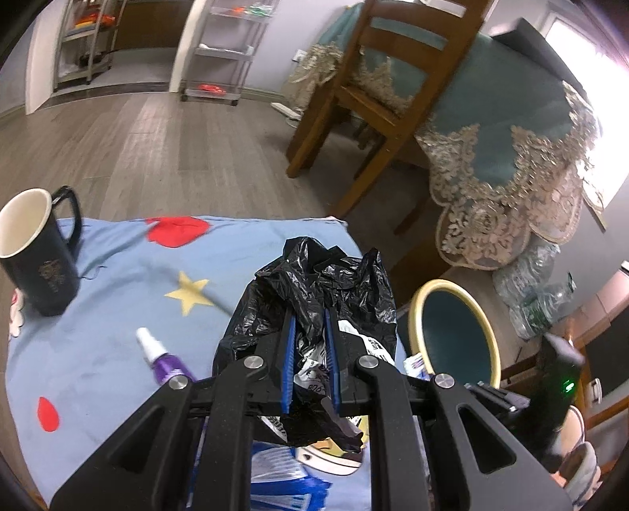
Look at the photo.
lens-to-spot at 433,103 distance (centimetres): 42.1
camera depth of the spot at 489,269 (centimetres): 41.4
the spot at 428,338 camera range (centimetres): 49.9
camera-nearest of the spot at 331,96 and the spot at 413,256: spot at 413,256
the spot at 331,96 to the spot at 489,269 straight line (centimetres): 68.4
